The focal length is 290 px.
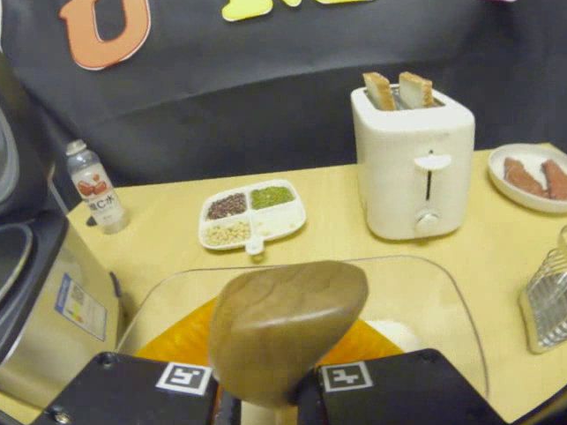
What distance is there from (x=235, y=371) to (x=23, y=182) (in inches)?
10.73

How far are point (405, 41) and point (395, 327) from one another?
23.45 inches

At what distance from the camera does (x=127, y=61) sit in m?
0.528

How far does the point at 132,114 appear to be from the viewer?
60.4cm

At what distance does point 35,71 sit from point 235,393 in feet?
3.307

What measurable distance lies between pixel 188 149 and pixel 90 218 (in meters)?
0.308

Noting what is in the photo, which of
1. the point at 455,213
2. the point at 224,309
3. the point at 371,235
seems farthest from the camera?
the point at 371,235

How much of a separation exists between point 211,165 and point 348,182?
1.157 ft

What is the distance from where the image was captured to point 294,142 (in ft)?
2.047

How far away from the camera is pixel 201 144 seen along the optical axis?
644mm

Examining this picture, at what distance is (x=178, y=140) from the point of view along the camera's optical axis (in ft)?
2.102

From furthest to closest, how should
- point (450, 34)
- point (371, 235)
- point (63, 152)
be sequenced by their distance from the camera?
1. point (63, 152)
2. point (450, 34)
3. point (371, 235)

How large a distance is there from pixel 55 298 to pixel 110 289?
96 mm

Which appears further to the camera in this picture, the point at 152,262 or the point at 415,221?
the point at 152,262

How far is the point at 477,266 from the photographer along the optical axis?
26.6 cm

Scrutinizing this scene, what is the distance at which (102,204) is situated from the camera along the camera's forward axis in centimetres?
44.5

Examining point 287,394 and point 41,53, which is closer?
point 287,394

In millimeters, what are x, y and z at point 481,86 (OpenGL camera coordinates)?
(472, 309, -484)

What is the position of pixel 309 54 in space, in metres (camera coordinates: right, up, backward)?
(0.060, 0.373, -0.512)

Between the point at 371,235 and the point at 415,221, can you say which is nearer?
the point at 415,221

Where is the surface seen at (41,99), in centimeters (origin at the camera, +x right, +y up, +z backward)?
(-74.3, 36.7, -56.5)

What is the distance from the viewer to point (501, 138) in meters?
0.546

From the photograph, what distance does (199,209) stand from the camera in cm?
49.9
